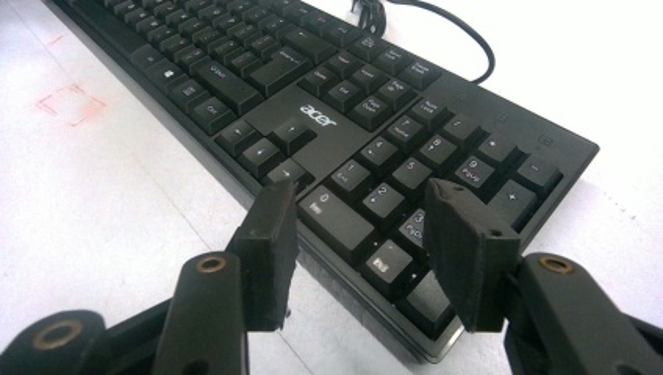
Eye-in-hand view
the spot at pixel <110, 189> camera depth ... 18 cm.
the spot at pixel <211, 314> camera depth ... 5 cm.
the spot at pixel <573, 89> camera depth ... 21 cm.
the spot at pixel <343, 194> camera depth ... 15 cm.
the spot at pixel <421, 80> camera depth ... 18 cm.
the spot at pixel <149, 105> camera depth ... 21 cm.
